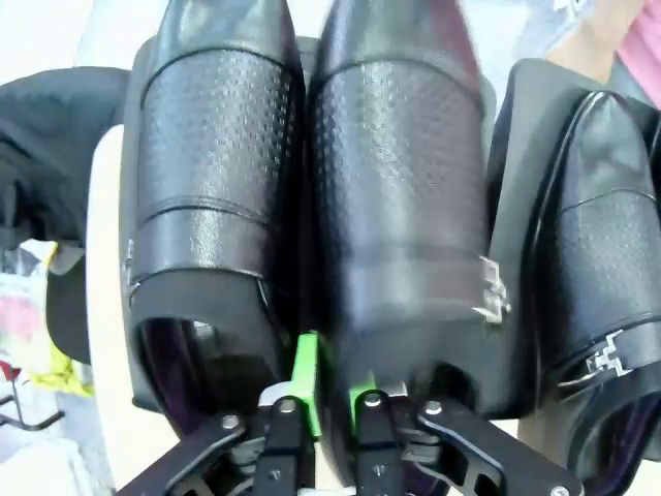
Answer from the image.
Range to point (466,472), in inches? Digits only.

3.4

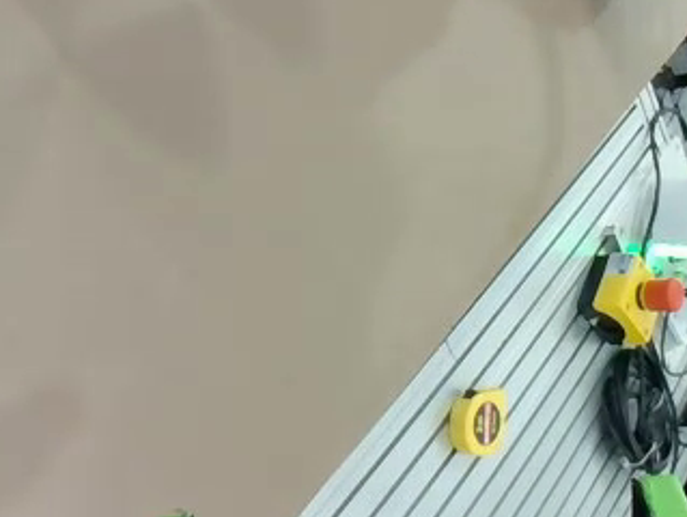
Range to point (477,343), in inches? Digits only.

28.0

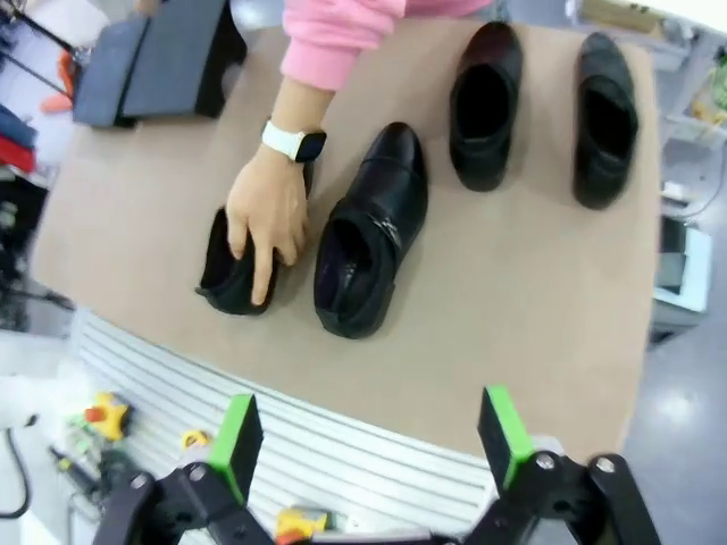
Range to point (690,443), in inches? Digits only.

38.4

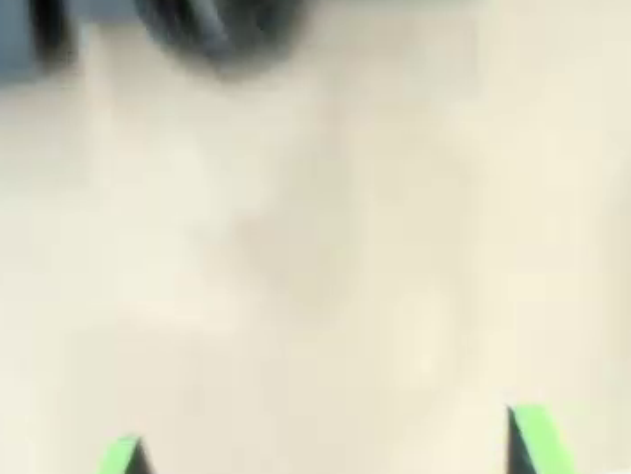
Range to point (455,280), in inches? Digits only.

15.4

